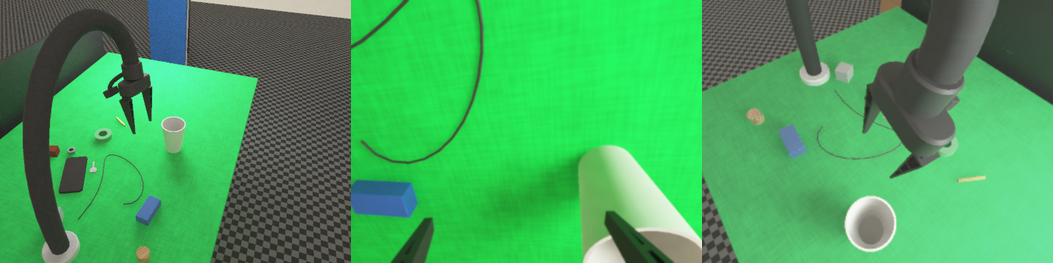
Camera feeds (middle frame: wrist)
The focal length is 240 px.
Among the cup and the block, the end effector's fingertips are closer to the cup.
